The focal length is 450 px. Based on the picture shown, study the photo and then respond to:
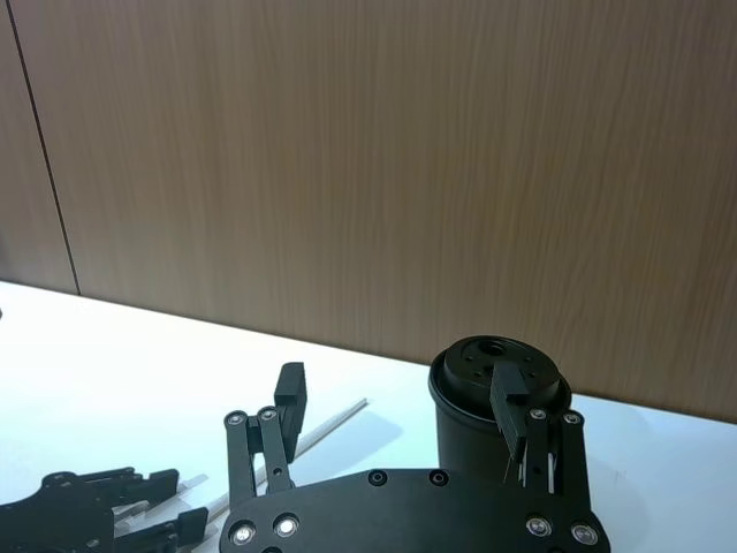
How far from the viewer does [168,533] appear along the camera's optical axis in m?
0.275

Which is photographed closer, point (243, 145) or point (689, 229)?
point (689, 229)

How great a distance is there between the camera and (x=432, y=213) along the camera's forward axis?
42.9 cm

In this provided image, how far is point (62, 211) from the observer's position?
1.907 ft

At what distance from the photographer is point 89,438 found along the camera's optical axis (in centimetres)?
37.3

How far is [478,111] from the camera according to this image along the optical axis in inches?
15.08

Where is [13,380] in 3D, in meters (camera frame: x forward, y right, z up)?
(0.449, -0.358, -0.104)

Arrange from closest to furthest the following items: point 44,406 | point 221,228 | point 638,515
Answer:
point 638,515
point 44,406
point 221,228

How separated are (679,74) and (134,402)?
528 millimetres

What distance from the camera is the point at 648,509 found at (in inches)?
12.46

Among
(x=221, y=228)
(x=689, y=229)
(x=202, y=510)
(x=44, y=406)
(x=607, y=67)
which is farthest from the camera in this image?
(x=221, y=228)

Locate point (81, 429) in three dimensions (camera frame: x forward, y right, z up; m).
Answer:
(0.384, -0.248, -0.131)

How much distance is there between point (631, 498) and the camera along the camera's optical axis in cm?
32.6

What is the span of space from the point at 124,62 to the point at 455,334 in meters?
0.449

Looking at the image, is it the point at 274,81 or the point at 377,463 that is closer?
the point at 377,463

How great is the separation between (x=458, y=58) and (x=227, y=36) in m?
0.222

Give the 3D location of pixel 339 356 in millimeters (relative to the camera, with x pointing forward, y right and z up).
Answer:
(495, -34, -87)

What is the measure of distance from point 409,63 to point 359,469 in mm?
336

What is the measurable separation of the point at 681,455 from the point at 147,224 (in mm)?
591

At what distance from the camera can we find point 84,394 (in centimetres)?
42.7

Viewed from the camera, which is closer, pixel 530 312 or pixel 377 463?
pixel 377 463

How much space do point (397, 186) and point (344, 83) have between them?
104 millimetres

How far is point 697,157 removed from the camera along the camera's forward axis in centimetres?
34.5
